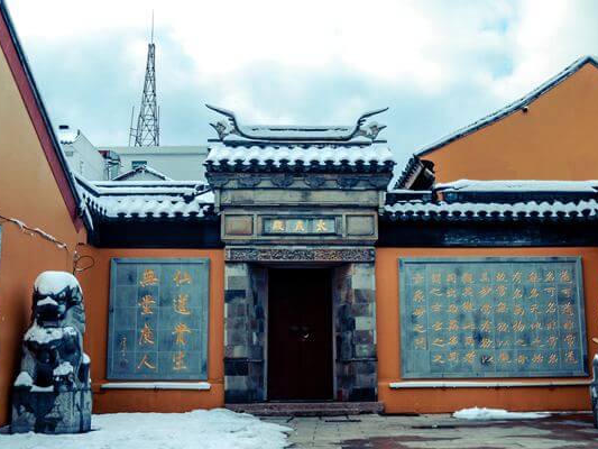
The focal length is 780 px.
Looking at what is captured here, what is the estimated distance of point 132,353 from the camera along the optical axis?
10631 mm

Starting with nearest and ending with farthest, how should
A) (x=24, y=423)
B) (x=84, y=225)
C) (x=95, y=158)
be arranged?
(x=24, y=423) < (x=84, y=225) < (x=95, y=158)

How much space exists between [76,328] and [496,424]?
16.1 feet

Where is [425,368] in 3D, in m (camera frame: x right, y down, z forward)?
(1.73, 1.97, 10.68)

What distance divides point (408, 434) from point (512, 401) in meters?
3.02

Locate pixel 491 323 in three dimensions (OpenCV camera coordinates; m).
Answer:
(2.68, 1.38, 10.83)

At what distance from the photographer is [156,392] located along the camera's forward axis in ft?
34.5

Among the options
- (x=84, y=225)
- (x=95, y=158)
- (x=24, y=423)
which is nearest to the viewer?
(x=24, y=423)

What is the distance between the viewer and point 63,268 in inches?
377

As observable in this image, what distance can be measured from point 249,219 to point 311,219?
2.78 ft

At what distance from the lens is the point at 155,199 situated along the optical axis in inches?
445

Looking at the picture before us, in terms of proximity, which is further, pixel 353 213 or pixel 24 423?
pixel 353 213

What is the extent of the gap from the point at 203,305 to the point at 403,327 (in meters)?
2.76

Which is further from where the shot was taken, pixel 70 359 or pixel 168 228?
pixel 168 228

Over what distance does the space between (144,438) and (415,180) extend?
29.6 feet

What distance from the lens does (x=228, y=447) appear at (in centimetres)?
692

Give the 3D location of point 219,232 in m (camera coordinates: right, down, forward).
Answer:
(-1.11, 0.12, 10.91)

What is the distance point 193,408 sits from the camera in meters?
10.5

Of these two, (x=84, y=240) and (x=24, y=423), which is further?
(x=84, y=240)

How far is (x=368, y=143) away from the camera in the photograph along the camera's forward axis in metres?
11.2

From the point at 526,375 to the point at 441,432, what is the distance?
290 cm

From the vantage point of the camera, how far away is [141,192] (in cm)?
1144

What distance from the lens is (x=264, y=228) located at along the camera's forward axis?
10.7 metres
